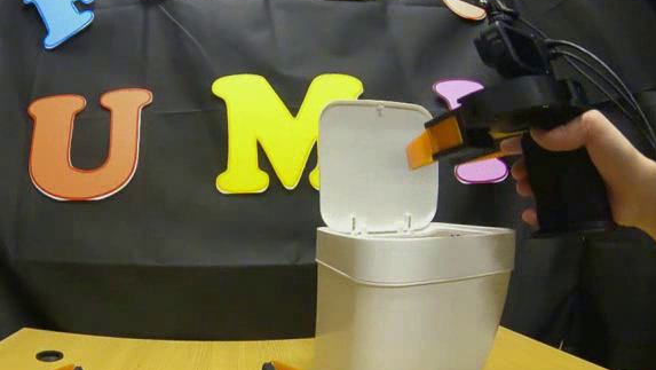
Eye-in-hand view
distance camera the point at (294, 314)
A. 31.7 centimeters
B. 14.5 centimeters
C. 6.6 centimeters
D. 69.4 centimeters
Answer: D.
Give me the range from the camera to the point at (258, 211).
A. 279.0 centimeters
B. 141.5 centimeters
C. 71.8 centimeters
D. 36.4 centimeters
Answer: C.
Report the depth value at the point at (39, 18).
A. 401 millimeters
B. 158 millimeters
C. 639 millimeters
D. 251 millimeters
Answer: C.
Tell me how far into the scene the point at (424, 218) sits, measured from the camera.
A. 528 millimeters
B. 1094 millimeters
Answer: A.
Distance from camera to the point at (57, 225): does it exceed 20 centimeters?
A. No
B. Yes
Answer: B.
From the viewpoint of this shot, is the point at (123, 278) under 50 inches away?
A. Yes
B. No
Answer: A.
